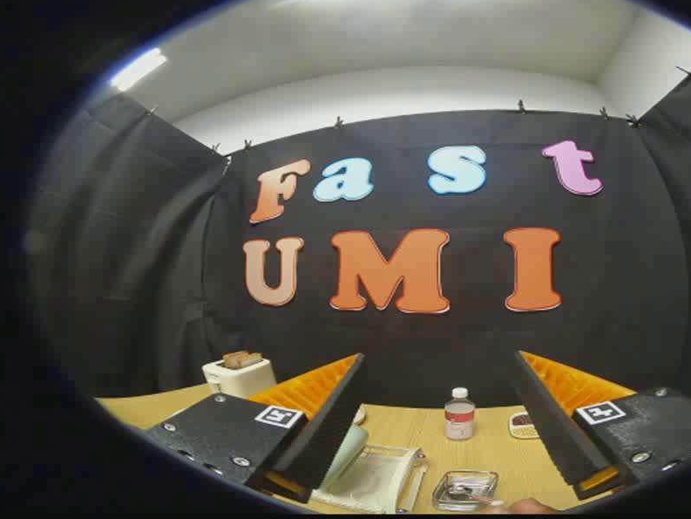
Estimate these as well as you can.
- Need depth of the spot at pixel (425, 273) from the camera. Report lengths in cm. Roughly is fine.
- 73cm.
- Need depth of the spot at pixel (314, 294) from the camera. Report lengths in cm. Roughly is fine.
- 87cm.
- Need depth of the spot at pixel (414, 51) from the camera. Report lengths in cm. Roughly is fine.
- 126cm.
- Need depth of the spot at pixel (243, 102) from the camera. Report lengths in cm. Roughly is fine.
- 168cm.
